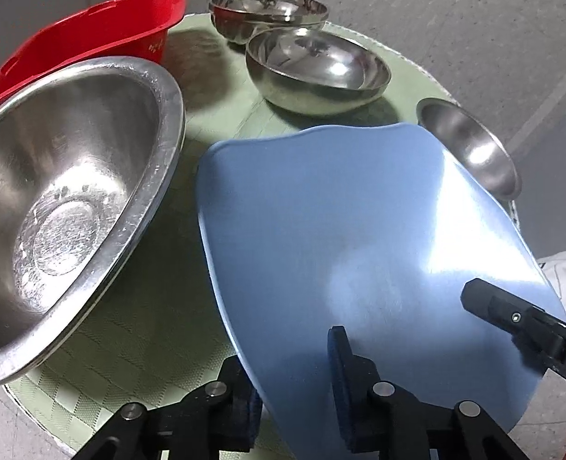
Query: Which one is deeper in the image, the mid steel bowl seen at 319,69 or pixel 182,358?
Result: Farther: the mid steel bowl seen at 319,69
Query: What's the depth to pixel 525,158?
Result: Maybe 93.3 centimeters.
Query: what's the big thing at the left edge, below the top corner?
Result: a large shiny metal bowl
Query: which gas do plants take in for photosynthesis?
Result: carbon dioxide
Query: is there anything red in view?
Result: Yes, there's a red object in view.
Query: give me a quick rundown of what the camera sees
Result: Black gripper fingers are at a tilted blue bowl, with several shiny metal bowls and a red plastic container around it on a round green mat.
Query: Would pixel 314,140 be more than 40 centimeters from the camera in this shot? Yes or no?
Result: No.
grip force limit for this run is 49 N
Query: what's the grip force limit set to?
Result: The grip force limit is 49 N.
